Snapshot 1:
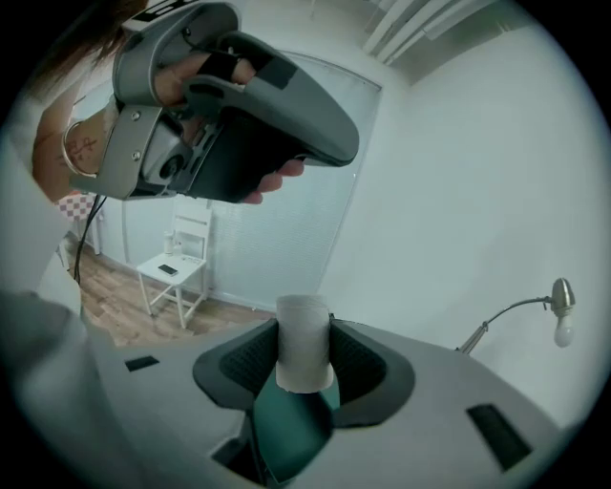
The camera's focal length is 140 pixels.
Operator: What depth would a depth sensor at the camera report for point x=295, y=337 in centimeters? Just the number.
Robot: 9.7
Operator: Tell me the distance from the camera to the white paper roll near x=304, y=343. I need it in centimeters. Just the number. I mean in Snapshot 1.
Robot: 9.7
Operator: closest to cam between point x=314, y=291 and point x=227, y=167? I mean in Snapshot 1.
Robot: point x=227, y=167
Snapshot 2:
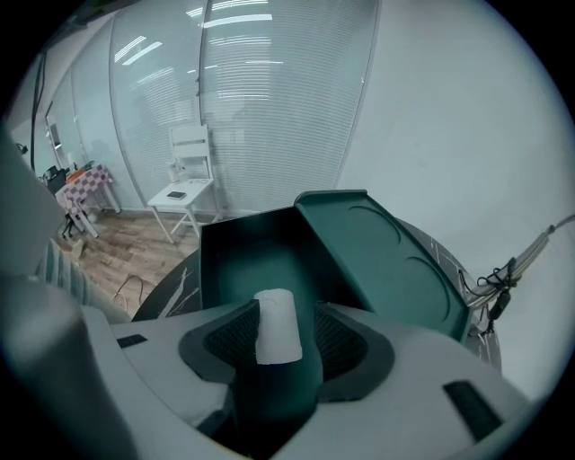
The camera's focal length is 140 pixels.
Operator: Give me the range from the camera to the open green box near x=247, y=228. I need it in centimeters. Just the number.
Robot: 17.1
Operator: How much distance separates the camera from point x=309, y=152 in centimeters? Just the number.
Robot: 93.6
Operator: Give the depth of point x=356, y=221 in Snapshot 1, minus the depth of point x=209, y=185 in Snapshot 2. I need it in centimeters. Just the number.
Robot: 29.9
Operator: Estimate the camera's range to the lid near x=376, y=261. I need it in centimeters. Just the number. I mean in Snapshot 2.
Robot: 12.7
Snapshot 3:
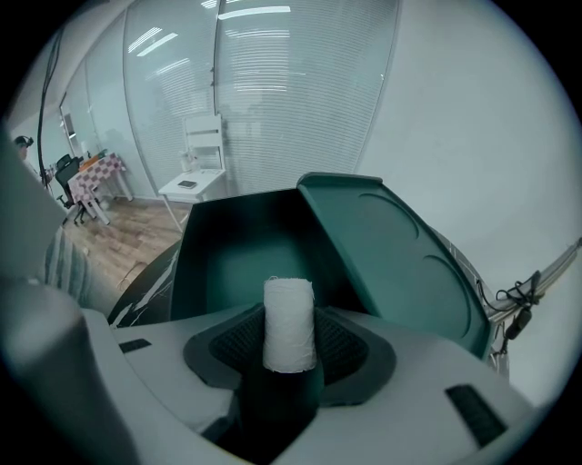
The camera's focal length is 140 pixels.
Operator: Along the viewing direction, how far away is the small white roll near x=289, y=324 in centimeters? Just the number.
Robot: 8.9
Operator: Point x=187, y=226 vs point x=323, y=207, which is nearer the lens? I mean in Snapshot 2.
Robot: point x=323, y=207
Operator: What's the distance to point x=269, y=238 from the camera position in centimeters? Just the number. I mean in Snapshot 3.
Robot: 17.6
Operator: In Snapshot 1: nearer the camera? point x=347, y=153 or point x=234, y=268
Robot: point x=347, y=153
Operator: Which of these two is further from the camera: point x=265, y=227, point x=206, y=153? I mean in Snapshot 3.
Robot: point x=206, y=153
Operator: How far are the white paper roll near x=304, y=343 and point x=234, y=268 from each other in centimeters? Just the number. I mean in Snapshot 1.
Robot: 123.7
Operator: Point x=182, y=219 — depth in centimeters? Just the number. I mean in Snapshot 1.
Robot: 89.8
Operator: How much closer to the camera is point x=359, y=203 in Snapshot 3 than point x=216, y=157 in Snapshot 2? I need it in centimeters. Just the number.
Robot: 75.9
